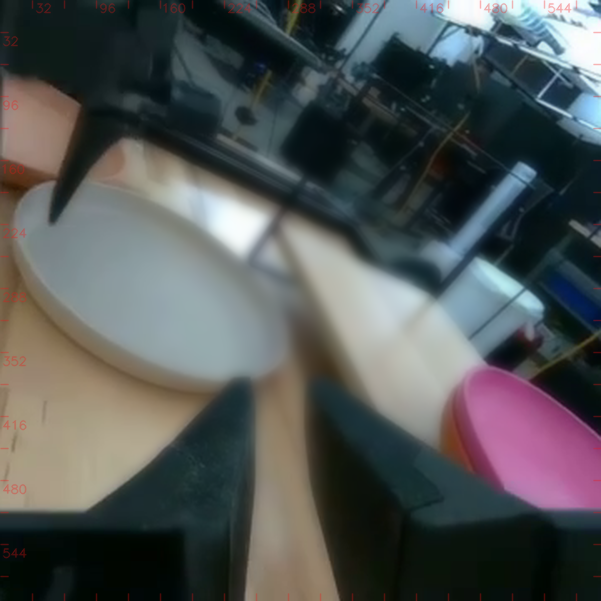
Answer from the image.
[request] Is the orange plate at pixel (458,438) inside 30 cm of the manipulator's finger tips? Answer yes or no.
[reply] yes
